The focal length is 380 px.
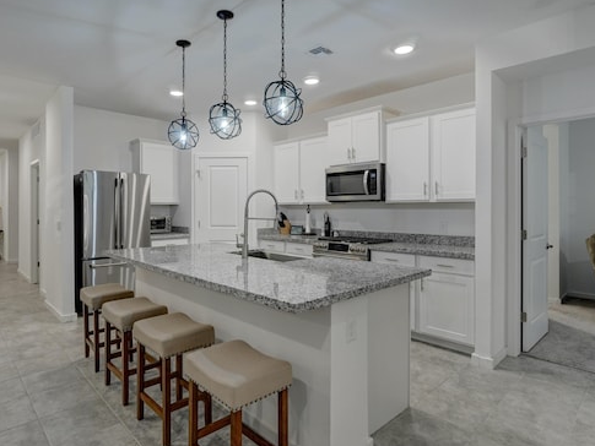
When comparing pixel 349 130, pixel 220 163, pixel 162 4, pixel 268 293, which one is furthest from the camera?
pixel 220 163

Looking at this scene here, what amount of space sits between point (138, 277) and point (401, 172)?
283cm

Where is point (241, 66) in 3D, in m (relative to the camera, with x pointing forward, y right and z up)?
(3.63, -0.56, 1.54)

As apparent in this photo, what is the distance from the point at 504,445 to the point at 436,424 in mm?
347

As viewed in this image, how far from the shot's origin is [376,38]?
3.07m

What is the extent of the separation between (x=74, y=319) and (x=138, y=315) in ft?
7.46

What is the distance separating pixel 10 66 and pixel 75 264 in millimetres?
2161

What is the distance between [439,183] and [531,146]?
0.81 meters

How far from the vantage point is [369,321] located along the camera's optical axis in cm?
213

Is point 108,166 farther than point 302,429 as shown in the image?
Yes

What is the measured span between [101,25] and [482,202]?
3.28 meters

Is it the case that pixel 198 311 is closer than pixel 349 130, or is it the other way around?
pixel 198 311

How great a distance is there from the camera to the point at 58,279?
4.26 metres

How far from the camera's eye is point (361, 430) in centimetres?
200

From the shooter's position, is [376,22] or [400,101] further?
[400,101]

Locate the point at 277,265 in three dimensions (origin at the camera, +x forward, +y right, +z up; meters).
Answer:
(2.43, -0.13, -0.27)

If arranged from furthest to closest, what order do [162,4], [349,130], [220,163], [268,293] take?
[220,163]
[349,130]
[162,4]
[268,293]

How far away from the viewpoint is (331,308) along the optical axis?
1771 millimetres

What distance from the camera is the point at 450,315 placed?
11.4ft

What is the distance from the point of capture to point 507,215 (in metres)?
3.40

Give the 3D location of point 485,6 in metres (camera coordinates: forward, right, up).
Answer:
(2.62, 1.27, 1.47)

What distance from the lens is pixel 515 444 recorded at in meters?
2.19

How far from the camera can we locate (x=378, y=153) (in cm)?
416
